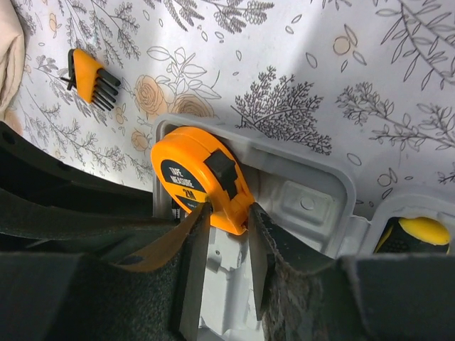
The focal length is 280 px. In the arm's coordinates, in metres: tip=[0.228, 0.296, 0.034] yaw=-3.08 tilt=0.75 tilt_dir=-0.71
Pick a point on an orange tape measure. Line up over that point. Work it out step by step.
Orange tape measure: at (195, 178)
Spot straight below the gripper: (228, 208)
Gap right in the image ≈ -0.011 m
Gap up in the image ≈ 0.020 m
Image right, in the arm's axes = (cos(yaw), sin(yaw)) = (cos(-3.08), sin(-3.08)) = (-0.998, -0.062)
Image up, in the arm's axes = (-sin(yaw), cos(yaw)) = (0.062, -0.998)
Move = gap right × image right + gap up × image up = -0.011 × (-0.998, -0.062) + 0.020 × (0.062, -0.998) = (0.012, -0.019) m
New position = tip + move = (0.228, 0.296) + (0.012, -0.019) = (0.240, 0.277) m
Length of the move = √(0.012² + (-0.019)²) = 0.022 m
Lined up already (within 0.02 m)? 0.022 ≥ 0.02, so no
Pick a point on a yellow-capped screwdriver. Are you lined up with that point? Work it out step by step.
Yellow-capped screwdriver: at (419, 230)
Spot straight below the gripper: (228, 208)
Gap right in the image ≈ 0.085 m
Gap up in the image ≈ 0.010 m (measured parallel to the ground, though from here the point appears below the landing spot)
Image right, in the arm's axes = (cos(yaw), sin(yaw)) = (cos(-3.08), sin(-3.08)) = (-0.998, -0.062)
Image up, in the arm's axes = (-sin(yaw), cos(yaw)) = (0.062, -0.998)
Move = gap right × image right + gap up × image up = 0.085 × (-0.998, -0.062) + 0.010 × (0.062, -0.998) = (-0.084, -0.015) m
New position = tip + move = (0.228, 0.296) + (-0.084, -0.015) = (0.144, 0.281) m
Length of the move = √((-0.084)² + (-0.015)²) = 0.085 m
Lined up (within 0.02 m)? 0.085 ≥ 0.02, so no
